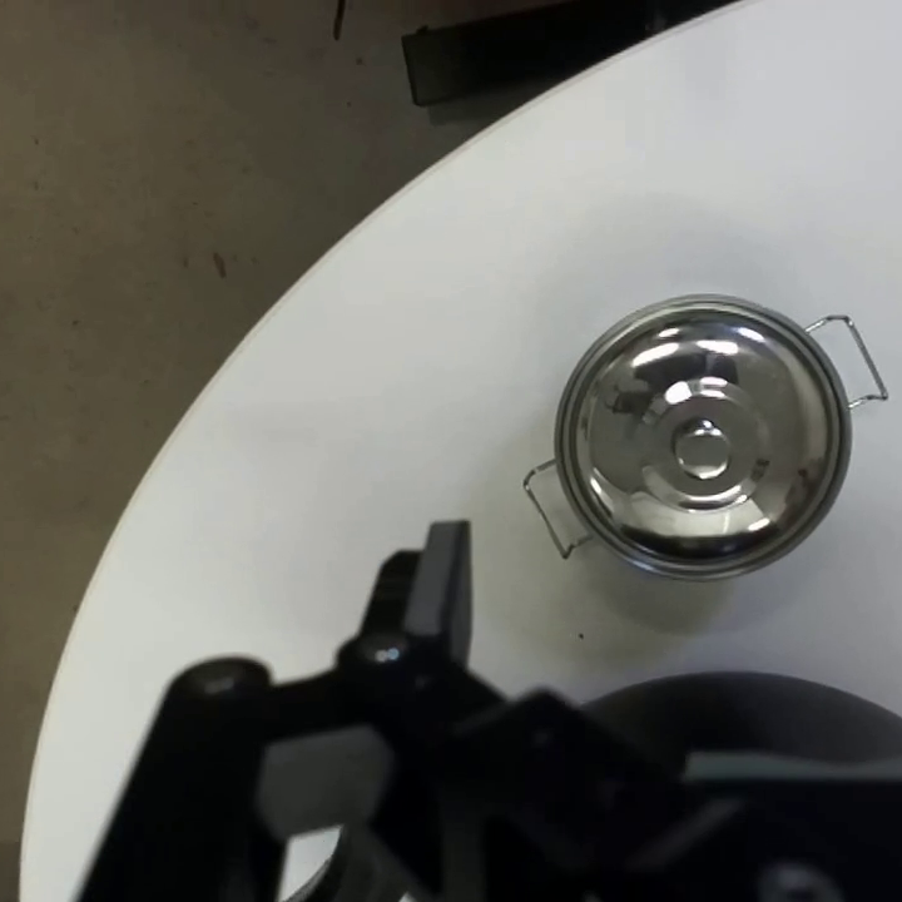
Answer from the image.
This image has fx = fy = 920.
**Can the hand, opened 0.2 m, get around the lid at (703, 421)? Return a boolean.**
true

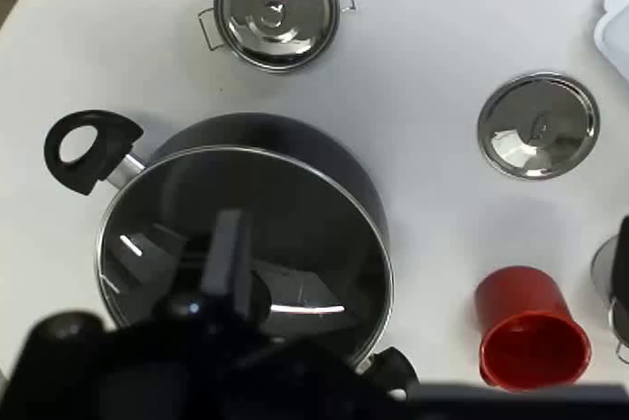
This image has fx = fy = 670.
**Can the hand, opened 0.042 m, get around the small round shiny silver lid at (541, 113)? Return a boolean.**
false

